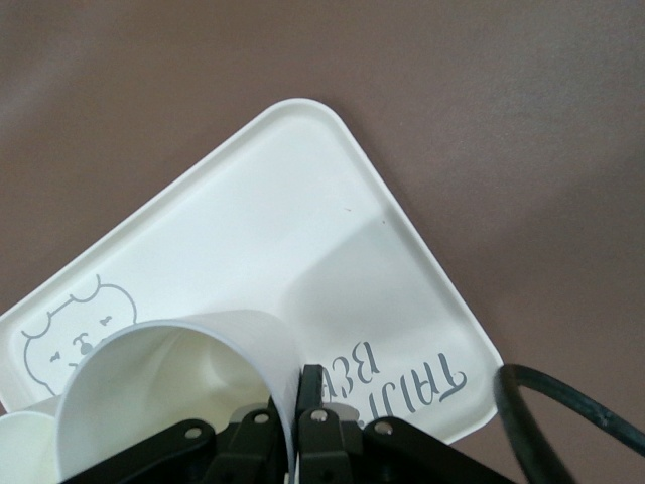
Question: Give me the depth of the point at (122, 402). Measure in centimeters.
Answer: That's 14.6cm.

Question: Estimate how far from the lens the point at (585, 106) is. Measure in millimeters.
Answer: Around 213mm.

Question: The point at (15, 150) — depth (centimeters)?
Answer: I'd estimate 28.0cm.

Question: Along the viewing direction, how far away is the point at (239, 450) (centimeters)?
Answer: The point at (239, 450) sits about 9.8cm away.

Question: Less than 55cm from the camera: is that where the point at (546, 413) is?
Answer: yep

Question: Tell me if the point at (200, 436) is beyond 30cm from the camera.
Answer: nope

